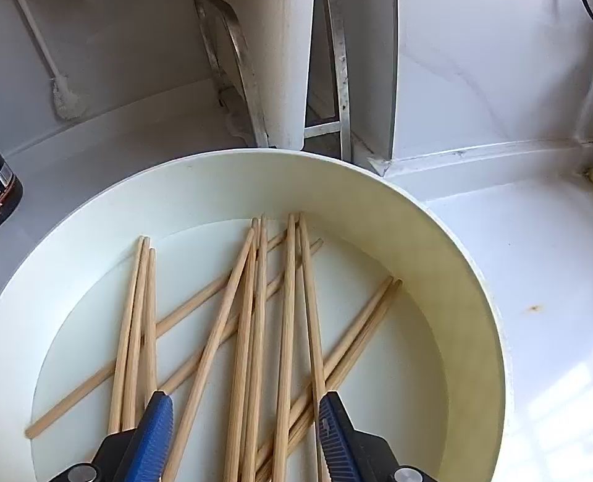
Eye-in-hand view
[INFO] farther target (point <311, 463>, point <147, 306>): Point <147, 306>.
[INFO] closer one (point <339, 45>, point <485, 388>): Point <485, 388>.
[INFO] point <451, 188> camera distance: 31.9 cm.
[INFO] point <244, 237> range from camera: 27.2 cm.
